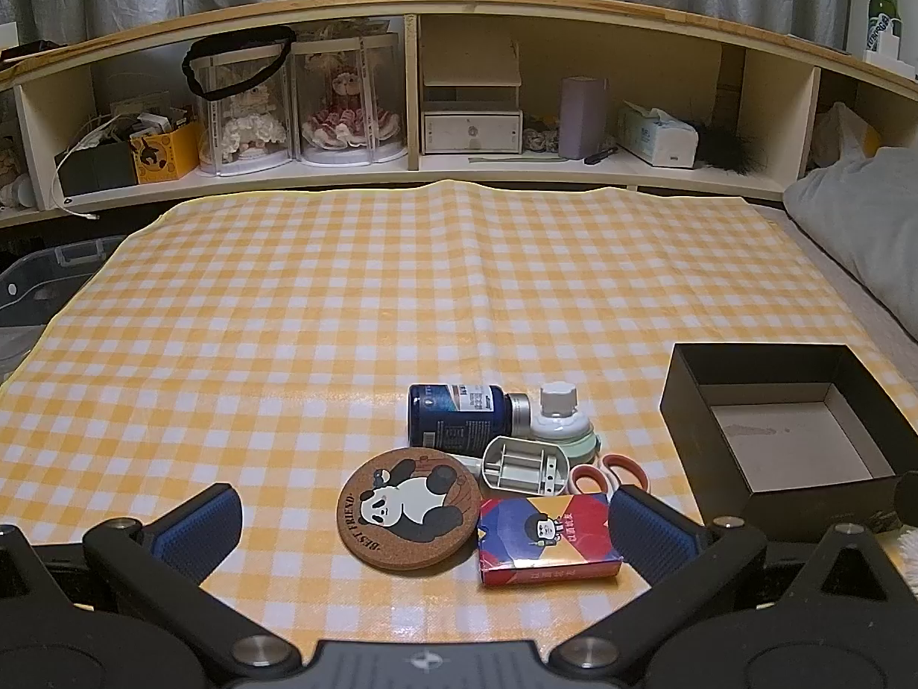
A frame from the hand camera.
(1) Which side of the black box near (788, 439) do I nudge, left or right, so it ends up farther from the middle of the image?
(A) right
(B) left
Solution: (B)
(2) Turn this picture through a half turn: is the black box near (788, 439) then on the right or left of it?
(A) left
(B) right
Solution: (A)
